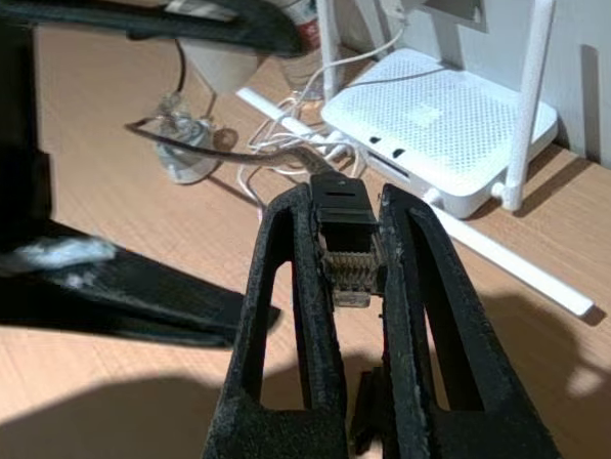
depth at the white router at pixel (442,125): 58 centimeters
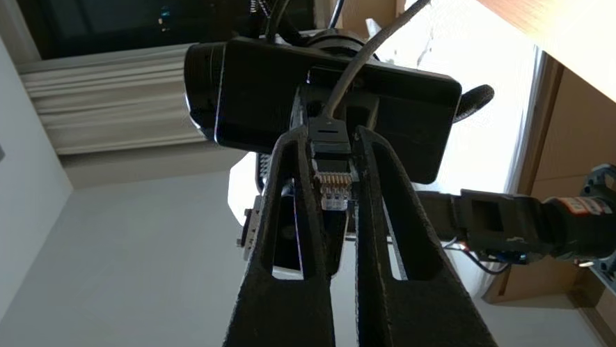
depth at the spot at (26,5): 232 centimeters
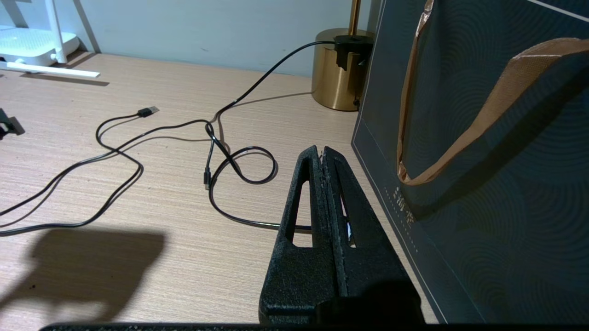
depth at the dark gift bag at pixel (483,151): 20 centimeters
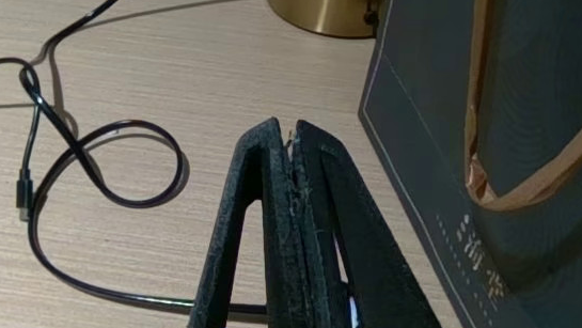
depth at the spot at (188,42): 50 centimeters
